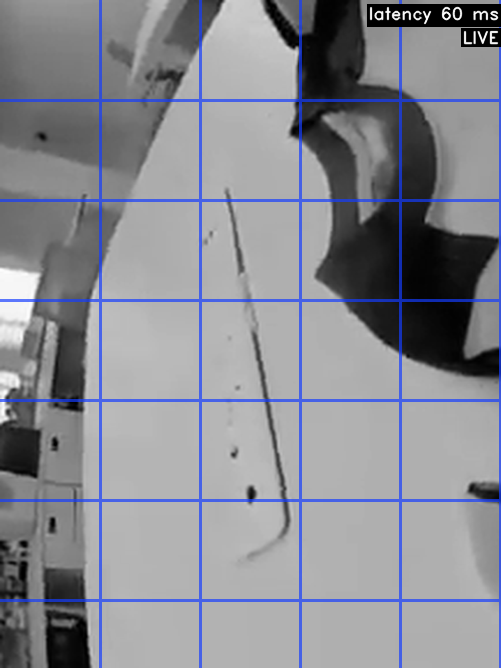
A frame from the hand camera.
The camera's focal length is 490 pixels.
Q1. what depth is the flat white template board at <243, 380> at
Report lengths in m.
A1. Approx. 0.307 m.

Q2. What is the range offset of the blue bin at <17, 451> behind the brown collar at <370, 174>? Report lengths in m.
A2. Approx. 1.976 m.

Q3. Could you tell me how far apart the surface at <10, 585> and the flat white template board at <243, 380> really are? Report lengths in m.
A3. Approx. 5.540 m.

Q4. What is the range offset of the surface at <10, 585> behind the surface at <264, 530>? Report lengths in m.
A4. Approx. 4.132 m.

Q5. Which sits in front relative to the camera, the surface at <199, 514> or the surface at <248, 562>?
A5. The surface at <248, 562>.

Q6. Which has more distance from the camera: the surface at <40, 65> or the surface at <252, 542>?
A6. The surface at <40, 65>.

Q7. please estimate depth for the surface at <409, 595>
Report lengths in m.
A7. Approx. 0.152 m.

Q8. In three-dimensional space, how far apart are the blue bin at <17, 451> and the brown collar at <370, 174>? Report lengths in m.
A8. Approx. 2.407 m.

